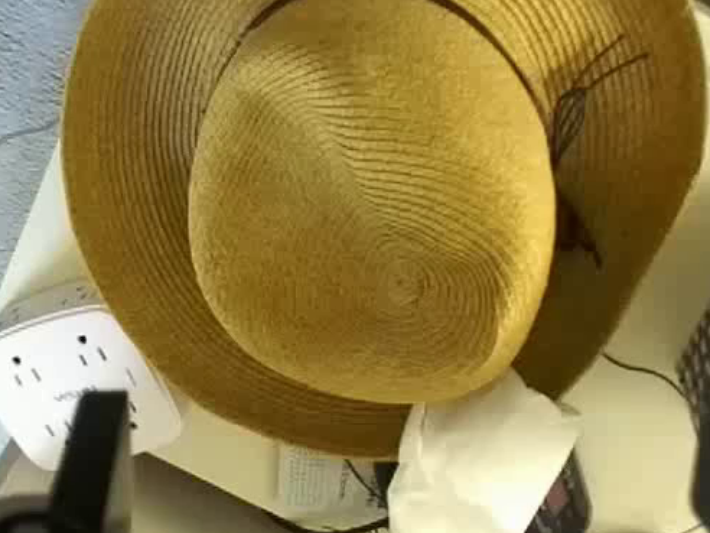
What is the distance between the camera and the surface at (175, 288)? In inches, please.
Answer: Close to 22.1 in.
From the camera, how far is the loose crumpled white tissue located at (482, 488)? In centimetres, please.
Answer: It's roughly 53.4 cm from the lens.
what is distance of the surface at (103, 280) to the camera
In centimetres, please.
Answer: Estimated at 54.9 cm.
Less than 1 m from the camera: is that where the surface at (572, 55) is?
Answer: yep
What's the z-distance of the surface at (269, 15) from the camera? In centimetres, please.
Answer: I'd say 47.1 cm.
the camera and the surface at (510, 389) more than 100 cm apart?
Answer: nope
